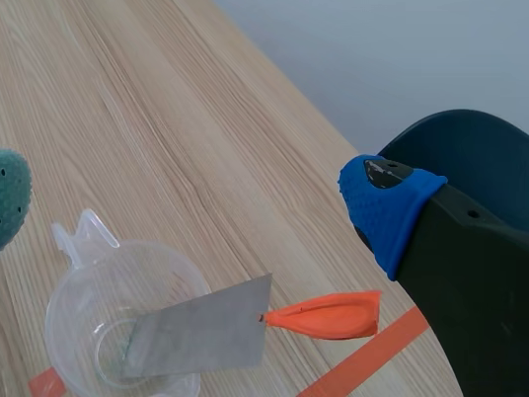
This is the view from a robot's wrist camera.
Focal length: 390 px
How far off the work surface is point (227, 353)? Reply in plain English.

Its height is 4.6 inches.

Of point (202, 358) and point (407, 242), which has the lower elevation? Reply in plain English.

Point (202, 358) is lower.

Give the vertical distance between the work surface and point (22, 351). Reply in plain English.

Its height is 0.0 inches.

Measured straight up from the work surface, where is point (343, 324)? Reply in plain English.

Its height is 7.0 inches.

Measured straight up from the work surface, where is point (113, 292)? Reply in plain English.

It's 1.7 inches up.

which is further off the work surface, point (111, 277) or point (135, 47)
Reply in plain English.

Point (111, 277) is higher.

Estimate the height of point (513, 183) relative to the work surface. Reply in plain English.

Its height is 1.5 inches.

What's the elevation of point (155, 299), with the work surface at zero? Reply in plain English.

Its height is 1.3 inches.

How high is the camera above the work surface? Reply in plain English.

It's 12.4 inches up.

